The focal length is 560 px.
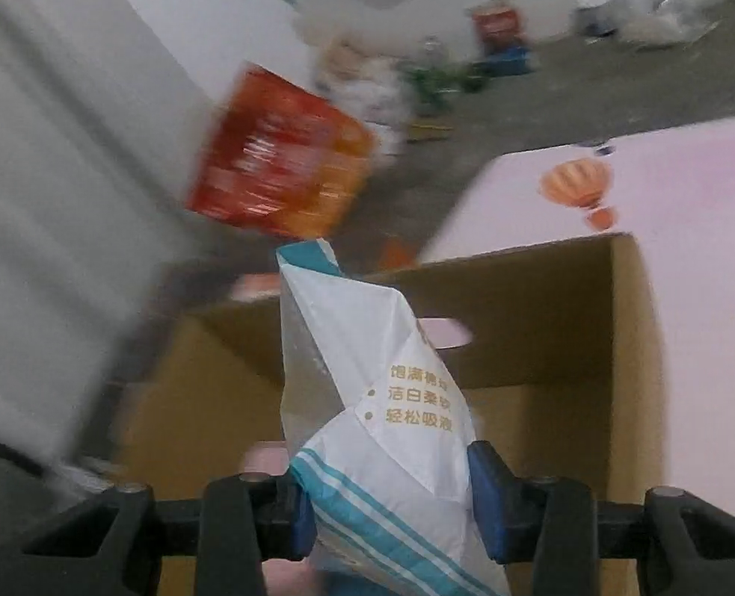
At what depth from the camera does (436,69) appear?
1834mm

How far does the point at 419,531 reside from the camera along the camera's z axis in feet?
0.358

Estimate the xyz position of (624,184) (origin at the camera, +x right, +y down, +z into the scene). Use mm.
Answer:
(206, -95, 413)

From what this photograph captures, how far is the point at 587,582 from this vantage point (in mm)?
61

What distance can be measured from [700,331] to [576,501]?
0.277 metres

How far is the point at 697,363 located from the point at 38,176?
165.8 centimetres

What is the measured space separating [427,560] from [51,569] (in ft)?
0.250

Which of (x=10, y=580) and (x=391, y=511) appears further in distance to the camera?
(x=391, y=511)

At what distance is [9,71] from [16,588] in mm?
1759

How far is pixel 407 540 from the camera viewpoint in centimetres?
10.9

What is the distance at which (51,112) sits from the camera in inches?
56.05

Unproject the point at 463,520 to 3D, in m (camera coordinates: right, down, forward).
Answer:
(0.020, 0.047, 0.111)

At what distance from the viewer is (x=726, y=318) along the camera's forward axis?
0.295 meters

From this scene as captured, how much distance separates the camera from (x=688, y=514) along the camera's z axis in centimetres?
7.4

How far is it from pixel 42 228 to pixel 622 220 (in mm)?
1540

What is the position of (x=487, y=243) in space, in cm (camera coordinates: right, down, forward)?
(10.2, -4.8, 47.0)

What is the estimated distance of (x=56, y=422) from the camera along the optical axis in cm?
144.1

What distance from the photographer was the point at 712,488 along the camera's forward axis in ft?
0.792
